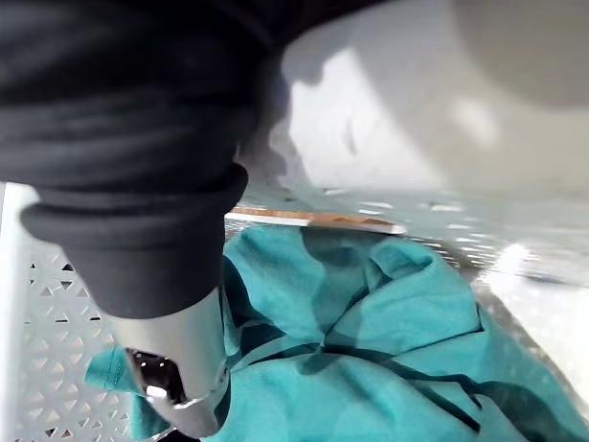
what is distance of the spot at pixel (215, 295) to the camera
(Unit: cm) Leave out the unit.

6.6

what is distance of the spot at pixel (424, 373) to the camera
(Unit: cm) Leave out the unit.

12.5

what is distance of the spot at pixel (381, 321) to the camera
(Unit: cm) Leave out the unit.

13.2

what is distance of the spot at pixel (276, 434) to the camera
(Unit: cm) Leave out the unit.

12.4

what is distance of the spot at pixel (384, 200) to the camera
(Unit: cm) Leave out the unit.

7.4

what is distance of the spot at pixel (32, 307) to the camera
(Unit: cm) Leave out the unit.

14.7

